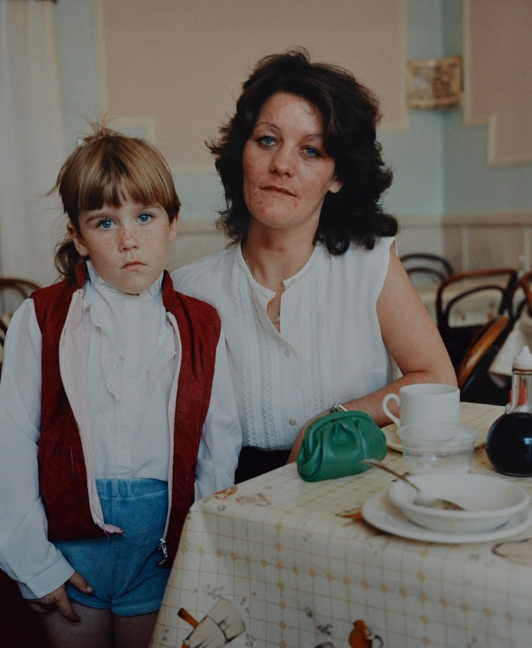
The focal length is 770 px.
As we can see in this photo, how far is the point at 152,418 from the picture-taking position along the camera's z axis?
1.47 metres

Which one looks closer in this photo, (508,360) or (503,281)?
(508,360)

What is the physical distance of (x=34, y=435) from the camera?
4.77 feet

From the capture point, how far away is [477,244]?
19.4 ft

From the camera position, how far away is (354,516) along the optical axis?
107cm

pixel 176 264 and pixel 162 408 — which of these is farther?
pixel 176 264

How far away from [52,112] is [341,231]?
142 inches

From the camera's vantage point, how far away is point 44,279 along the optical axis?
498 centimetres

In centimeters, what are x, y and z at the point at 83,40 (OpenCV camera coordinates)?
(-121, -187, 509)

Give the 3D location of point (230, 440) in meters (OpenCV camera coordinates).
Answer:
(-0.07, 0.24, 1.57)

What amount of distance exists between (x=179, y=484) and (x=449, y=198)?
5158 millimetres

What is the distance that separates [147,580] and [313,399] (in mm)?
552

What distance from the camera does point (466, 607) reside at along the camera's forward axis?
906 mm

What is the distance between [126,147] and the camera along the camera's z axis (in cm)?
150

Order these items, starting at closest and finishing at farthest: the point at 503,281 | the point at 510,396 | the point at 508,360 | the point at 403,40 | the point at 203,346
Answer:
the point at 510,396, the point at 203,346, the point at 508,360, the point at 503,281, the point at 403,40

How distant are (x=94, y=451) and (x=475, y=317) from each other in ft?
11.5

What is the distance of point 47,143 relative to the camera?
491 cm

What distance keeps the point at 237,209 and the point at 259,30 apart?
4005mm

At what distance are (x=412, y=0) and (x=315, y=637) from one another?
19.1 ft

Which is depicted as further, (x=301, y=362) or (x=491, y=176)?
(x=491, y=176)

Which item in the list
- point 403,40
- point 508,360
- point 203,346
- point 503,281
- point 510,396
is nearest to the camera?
point 510,396

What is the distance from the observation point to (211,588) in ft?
3.67

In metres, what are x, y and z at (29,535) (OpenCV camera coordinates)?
(-0.44, 0.39, 1.42)
